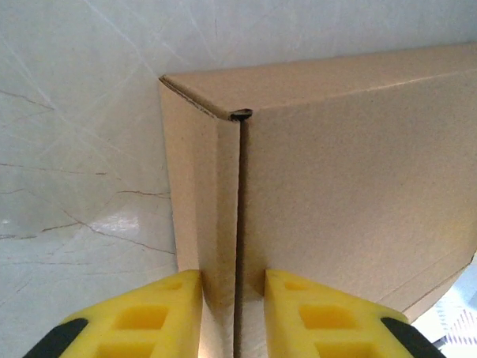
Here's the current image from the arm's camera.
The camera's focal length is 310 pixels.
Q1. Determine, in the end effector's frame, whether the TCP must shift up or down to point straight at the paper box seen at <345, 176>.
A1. Up

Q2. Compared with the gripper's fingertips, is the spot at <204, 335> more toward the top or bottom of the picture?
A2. Bottom

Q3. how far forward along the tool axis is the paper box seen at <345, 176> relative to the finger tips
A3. 1.4 centimeters

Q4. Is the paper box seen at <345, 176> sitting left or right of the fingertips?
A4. Right

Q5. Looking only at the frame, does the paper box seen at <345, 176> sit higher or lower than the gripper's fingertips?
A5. Higher

